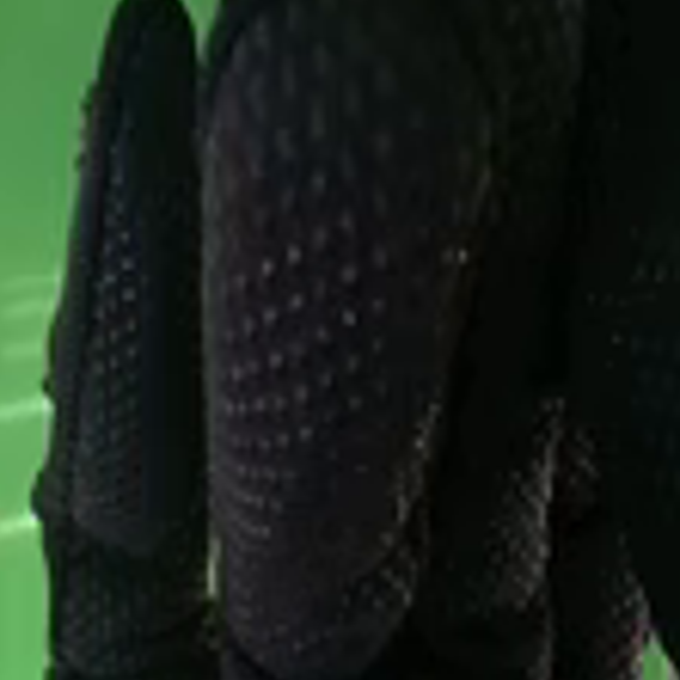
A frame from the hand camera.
The estimated depth of the spot at pixel (x=58, y=70) from the camera is 1108 mm.
The camera depth at the spot at pixel (x=33, y=229) is 1121 mm.
Relative to the camera, the spot at pixel (x=82, y=15) sits at a depth of 1110 mm.
